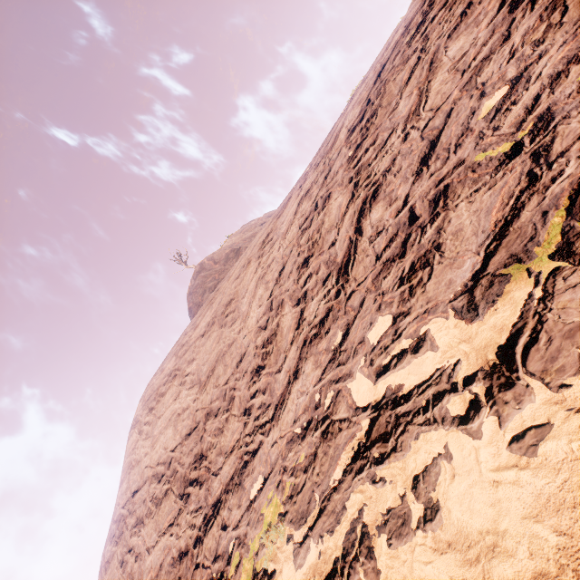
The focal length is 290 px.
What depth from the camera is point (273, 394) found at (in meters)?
6.27

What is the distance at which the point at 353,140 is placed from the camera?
7469 millimetres

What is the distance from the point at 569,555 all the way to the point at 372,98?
28.8 ft

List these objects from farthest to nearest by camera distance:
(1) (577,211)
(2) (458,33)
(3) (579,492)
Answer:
(2) (458,33)
(1) (577,211)
(3) (579,492)

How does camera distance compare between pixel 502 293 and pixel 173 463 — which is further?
pixel 173 463

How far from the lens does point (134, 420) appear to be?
1396 cm

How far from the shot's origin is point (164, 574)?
254 inches

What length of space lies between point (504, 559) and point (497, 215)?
8.52 ft

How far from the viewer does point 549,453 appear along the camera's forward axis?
136 centimetres

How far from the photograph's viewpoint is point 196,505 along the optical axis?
688 cm

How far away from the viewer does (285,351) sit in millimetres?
6594

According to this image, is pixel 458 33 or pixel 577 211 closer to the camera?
pixel 577 211

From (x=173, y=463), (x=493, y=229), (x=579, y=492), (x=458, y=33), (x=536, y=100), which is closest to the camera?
(x=579, y=492)

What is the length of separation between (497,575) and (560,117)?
11.1 feet

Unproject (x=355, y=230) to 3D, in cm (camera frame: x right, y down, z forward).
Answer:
(127, -114, 559)

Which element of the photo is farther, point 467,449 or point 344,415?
point 344,415

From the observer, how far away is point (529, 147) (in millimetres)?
2744

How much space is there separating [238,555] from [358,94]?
38.1ft

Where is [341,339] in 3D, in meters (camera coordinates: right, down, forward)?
(0.82, 0.79, 4.62)

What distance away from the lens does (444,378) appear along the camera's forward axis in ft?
7.52

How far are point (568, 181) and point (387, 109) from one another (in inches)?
205

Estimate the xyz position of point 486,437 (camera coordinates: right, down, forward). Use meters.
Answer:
(1.15, 0.87, 1.71)

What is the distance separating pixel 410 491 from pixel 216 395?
7.92m
